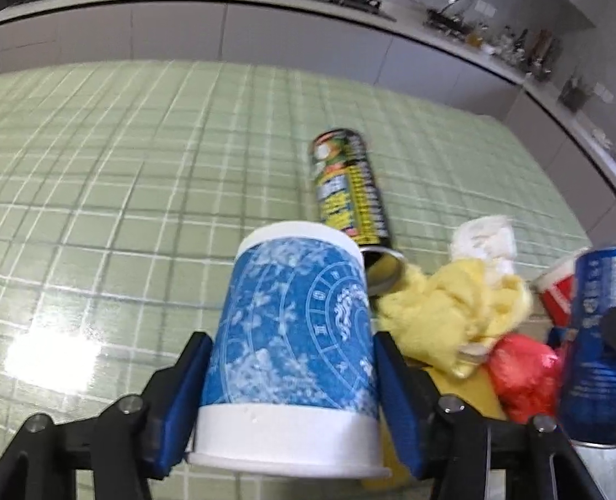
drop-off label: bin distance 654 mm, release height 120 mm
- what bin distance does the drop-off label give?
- The label gives a bin distance of 654 mm.
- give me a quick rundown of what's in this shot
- A gripper has a blue-and-white paper cup between its fingers over a green checked table, with a dark can with yellow labelling, crumpled yellow and red items, a white tissue and a blue can nearby, and kitchen counters behind.
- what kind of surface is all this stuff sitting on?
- a green checked tabletop
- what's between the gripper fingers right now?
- a blue-and-white paper cup
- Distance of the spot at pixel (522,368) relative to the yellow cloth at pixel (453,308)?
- 7.1 centimetres
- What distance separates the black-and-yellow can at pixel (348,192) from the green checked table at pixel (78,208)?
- 20.4 centimetres
